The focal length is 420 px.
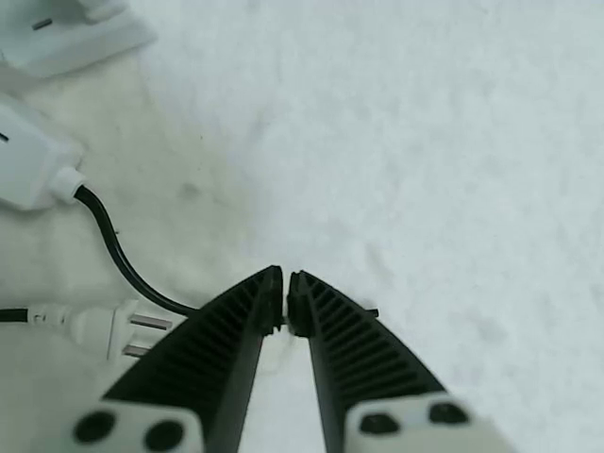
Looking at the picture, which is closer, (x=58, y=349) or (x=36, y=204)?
(x=36, y=204)

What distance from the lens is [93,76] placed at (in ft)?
0.49

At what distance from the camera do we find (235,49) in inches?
5.87

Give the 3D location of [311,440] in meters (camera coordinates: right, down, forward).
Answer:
(0.000, 0.085, 0.170)

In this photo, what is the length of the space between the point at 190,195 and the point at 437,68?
9.9cm

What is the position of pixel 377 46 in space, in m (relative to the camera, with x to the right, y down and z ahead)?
(0.023, -0.063, 0.149)

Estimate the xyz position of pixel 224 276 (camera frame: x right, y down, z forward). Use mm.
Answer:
(-33, 19, 161)

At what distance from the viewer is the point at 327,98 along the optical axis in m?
0.15

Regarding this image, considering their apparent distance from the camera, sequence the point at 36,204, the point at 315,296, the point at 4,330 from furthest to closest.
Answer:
the point at 4,330
the point at 36,204
the point at 315,296

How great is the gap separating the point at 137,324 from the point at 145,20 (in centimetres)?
10.7

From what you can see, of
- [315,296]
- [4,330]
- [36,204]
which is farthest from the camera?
[4,330]

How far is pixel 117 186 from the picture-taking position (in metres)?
0.16

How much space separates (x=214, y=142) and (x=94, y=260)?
0.06 m

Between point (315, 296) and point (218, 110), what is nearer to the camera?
point (315, 296)

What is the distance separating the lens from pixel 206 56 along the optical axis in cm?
15.0

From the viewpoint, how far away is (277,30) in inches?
5.84

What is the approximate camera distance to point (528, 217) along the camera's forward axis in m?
0.16

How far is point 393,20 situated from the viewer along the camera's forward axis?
0.15 m

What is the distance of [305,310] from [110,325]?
7.9cm

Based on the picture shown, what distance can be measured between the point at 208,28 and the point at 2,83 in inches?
3.02

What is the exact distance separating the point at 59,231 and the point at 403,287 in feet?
0.43

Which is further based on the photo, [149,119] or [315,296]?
[149,119]

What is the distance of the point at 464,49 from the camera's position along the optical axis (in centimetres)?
14.9
